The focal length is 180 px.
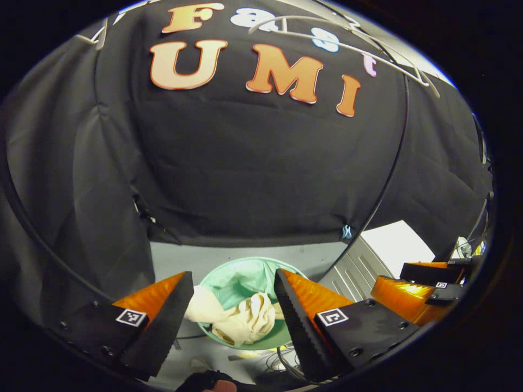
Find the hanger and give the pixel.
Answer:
(337, 41)

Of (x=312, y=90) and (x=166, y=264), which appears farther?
(x=166, y=264)

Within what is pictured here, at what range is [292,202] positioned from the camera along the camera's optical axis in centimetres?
94.7

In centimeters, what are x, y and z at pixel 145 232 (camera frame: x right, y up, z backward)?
(-67.2, -24.6, -84.0)

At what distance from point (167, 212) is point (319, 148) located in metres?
0.891

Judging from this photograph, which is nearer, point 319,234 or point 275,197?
point 275,197

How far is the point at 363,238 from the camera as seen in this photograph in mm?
631

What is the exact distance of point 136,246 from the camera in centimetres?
67.8

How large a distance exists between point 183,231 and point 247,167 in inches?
24.54

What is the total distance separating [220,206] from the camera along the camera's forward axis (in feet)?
2.916

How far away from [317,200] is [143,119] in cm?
99.7

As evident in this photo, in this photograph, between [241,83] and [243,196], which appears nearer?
[241,83]

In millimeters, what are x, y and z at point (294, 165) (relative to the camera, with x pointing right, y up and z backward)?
(159, 164, -806)

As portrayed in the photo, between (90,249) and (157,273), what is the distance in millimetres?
501

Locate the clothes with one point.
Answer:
[242, 321]

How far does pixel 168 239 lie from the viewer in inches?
38.84

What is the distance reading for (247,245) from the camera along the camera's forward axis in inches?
43.82

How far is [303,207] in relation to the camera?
0.974 meters

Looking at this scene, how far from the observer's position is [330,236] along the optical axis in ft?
4.165
